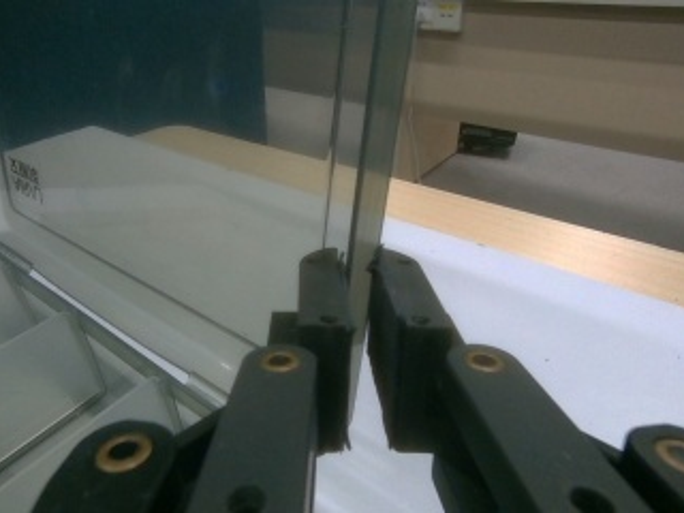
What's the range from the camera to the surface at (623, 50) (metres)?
~1.218 metres

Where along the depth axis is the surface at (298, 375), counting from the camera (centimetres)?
~6.6 centimetres

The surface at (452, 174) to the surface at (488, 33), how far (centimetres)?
~66.5 centimetres

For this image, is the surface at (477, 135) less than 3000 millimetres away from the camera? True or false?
true

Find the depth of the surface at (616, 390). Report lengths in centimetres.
~18.2 centimetres

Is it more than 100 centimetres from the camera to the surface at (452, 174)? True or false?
true

